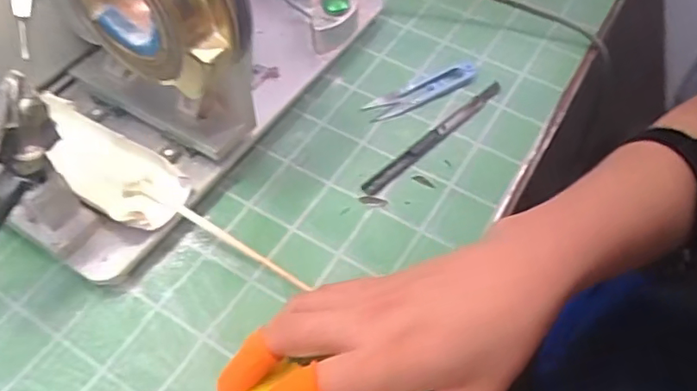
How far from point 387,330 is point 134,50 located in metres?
0.218

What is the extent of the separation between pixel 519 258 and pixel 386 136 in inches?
7.42

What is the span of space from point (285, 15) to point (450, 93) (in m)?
0.161

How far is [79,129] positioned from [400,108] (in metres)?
0.245

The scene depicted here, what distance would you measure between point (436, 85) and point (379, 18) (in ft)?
0.320

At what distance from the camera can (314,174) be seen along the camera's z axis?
434mm

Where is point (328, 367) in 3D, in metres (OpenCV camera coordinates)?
(-0.010, 0.085, 0.284)

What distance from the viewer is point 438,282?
0.297 m

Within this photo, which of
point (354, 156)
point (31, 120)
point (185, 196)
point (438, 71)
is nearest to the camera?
point (31, 120)

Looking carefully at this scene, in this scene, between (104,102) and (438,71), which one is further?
(438,71)

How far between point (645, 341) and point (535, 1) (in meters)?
0.374

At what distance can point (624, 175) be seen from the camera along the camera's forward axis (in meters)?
0.353

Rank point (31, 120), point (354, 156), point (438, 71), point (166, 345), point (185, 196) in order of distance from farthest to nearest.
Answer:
point (438, 71) > point (354, 156) > point (185, 196) > point (166, 345) > point (31, 120)

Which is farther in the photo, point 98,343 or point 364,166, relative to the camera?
point 364,166

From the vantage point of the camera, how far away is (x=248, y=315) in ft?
1.206

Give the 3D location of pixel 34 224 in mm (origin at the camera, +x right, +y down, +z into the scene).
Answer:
(-199, 18, 366)

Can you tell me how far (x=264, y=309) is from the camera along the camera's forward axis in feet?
1.217

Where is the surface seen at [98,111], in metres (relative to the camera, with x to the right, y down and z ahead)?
(-0.189, -0.064, 0.436)

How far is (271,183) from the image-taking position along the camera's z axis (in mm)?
430

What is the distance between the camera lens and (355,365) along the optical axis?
0.280 metres

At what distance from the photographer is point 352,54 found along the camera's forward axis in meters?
0.509

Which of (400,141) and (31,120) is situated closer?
(31,120)

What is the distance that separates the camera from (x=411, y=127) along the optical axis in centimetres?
46.5
